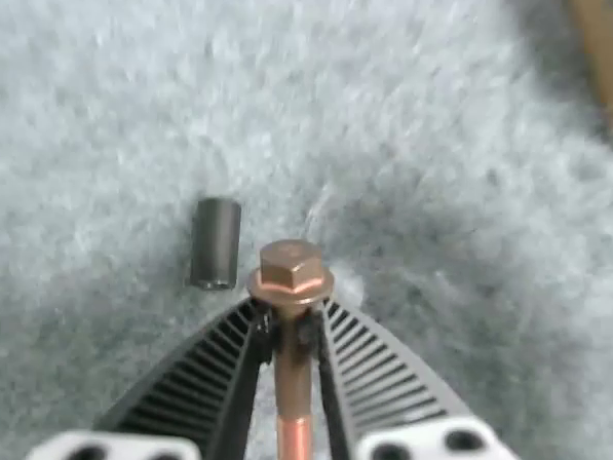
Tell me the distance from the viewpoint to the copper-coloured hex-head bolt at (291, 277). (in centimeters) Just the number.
11.1
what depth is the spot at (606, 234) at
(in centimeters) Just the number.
21.3
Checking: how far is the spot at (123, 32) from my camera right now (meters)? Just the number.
0.239
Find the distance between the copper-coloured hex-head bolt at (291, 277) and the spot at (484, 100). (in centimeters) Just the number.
17.3
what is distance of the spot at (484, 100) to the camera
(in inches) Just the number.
9.3
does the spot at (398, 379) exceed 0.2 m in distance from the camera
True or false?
false
